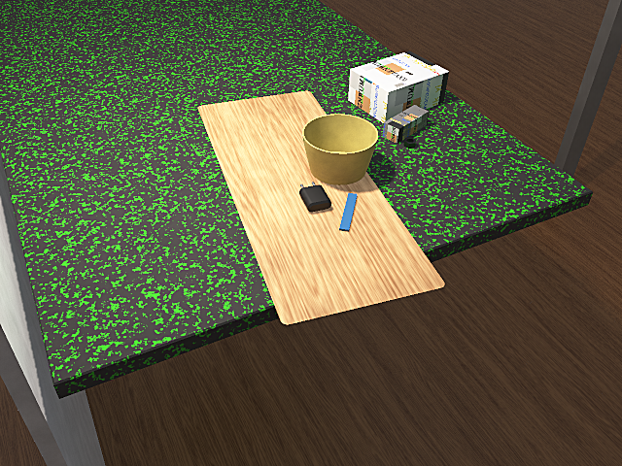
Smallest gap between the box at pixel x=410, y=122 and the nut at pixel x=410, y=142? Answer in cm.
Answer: Roughly 0.8 cm.
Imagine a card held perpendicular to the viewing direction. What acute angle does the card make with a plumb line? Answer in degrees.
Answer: Roughly 40°.
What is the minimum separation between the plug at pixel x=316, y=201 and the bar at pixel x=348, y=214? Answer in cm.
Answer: Roughly 2.0 cm.
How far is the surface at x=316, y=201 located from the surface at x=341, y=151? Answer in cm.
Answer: Roughly 16.3 cm.
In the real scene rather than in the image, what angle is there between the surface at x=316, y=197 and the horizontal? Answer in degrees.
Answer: Roughly 2°.
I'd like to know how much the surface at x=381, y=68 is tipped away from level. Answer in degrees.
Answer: Roughly 0°.
